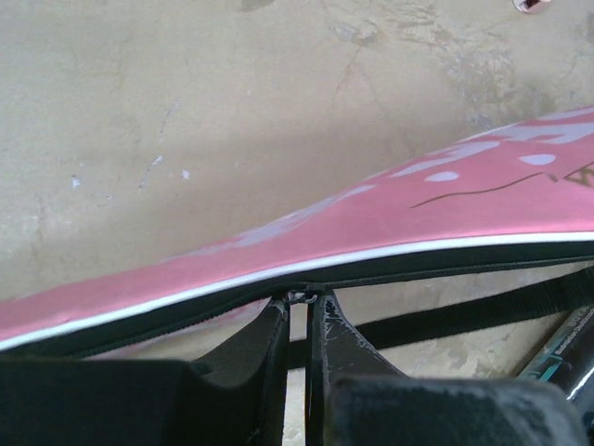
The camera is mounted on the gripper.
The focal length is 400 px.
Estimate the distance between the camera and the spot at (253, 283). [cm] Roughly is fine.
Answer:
13
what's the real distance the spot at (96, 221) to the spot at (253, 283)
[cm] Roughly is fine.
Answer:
20
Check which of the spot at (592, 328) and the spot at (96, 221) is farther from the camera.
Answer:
spot at (592, 328)
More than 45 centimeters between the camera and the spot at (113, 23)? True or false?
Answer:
False.
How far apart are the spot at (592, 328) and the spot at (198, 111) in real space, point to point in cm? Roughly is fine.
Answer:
39
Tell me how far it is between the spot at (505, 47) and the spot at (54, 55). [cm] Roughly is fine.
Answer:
40
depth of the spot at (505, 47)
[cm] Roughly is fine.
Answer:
39
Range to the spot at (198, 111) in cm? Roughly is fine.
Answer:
31
